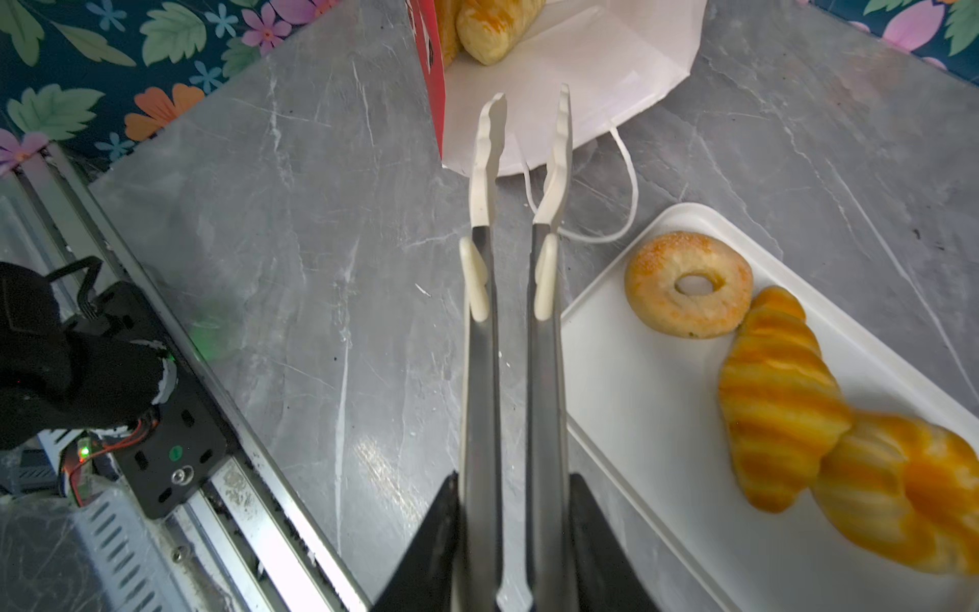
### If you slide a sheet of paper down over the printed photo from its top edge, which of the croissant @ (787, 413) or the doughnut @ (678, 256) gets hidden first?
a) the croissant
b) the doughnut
b

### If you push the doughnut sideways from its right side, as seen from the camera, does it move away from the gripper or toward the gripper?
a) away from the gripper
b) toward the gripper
b

